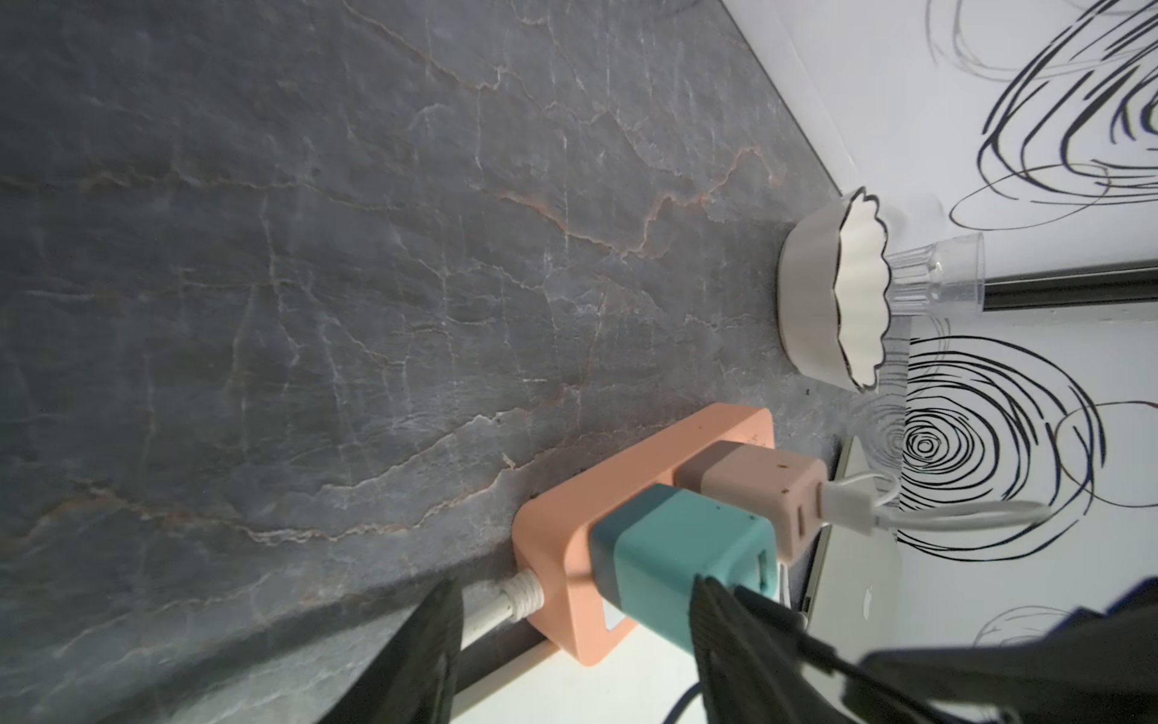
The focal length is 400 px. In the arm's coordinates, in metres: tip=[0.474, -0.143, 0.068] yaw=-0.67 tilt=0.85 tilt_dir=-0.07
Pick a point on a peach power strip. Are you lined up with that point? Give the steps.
Peach power strip: pixel (551, 552)
Where the gripper would land, going straight down: (457, 521)
Offset right in the image ≈ 0.021 m
Offset up in the image ≈ -0.009 m
Image right, in the arm's axes = (cos(yaw), sin(yaw)) = (cos(-0.67), sin(-0.67)) = (0.784, -0.621)
Image up, in the arm's axes = (-sin(yaw), cos(yaw)) = (0.621, 0.784)
Move = offset right × image right + offset up × image up = 0.021 × (0.784, -0.621) + (-0.009) × (0.621, 0.784) = (0.011, -0.020) m
Goal = tip + move = (0.474, -0.143) + (0.011, -0.020) = (0.485, -0.163) m
Length of the move = √(0.011² + (-0.020)²) = 0.023 m
Lined up (within 0.02 m)? 0.023 ≥ 0.02, so no
